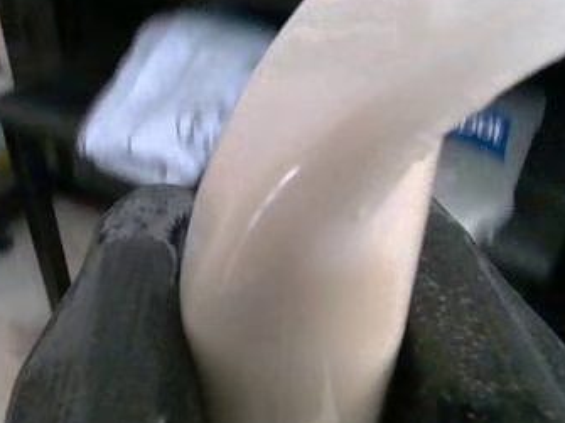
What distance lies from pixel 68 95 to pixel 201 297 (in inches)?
33.33

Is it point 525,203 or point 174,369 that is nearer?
point 174,369

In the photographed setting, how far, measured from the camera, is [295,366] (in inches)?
2.40

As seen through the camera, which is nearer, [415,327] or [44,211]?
[415,327]

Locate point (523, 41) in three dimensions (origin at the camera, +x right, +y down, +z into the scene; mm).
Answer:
(23, -16, 69)

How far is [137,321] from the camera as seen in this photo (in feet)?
0.200

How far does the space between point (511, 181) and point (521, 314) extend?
0.611 m

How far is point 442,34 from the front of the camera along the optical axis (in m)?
0.069

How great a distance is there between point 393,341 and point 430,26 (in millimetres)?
31

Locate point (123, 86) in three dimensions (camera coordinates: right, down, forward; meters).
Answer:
(-0.170, -0.134, 0.717)

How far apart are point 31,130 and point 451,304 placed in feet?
2.757

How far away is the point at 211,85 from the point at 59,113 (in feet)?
0.716

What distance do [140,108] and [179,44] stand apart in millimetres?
99

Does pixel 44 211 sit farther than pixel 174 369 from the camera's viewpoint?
Yes

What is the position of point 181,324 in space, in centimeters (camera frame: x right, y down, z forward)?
(-0.9, 1.1, 6.3)

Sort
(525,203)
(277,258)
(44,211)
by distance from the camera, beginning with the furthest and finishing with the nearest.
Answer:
(44,211) → (525,203) → (277,258)

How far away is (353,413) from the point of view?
0.213 ft

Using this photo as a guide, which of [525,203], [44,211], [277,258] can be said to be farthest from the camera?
[44,211]

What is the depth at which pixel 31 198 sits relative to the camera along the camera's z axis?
0.911 m

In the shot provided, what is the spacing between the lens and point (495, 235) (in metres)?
0.620

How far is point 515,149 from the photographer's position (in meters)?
0.680

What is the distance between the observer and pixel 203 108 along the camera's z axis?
2.307 ft

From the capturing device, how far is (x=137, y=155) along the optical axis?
2.299 ft
